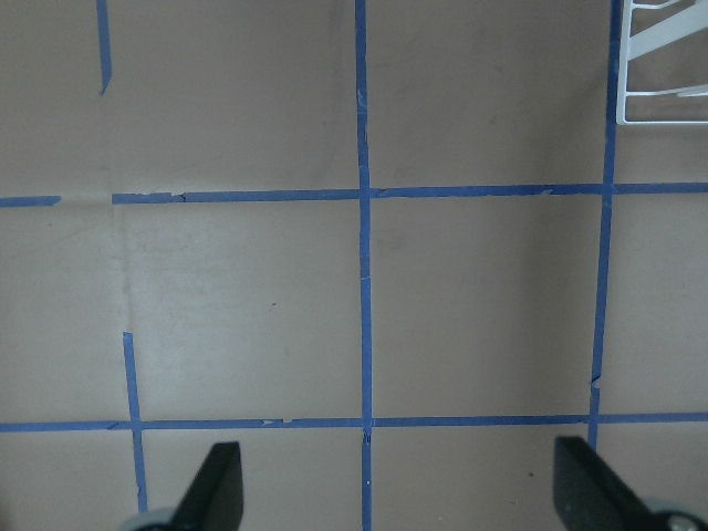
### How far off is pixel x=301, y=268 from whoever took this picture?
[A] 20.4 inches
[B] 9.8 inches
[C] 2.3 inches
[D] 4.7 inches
A

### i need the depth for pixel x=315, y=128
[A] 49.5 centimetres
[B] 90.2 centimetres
A

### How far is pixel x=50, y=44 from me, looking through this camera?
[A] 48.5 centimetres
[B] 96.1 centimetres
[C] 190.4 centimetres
A

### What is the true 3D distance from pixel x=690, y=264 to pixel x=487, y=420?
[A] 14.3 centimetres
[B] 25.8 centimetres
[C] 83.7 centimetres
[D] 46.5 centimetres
B

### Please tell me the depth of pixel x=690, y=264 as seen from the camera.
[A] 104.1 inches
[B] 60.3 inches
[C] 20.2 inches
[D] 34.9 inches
C

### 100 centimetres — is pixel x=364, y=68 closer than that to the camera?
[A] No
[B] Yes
B

